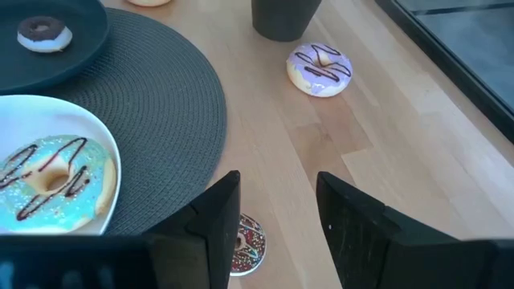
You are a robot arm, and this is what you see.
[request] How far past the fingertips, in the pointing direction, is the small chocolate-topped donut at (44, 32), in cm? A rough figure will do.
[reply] 22 cm
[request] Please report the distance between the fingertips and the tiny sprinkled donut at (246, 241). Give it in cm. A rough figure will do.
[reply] 12 cm
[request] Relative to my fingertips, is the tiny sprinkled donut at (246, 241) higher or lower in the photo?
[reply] Lower
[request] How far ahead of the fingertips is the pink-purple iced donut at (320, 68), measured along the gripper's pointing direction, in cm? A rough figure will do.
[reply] 23 cm
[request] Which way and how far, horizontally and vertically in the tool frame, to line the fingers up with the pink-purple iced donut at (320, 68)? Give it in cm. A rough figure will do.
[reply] Right 7 cm / up 3 cm
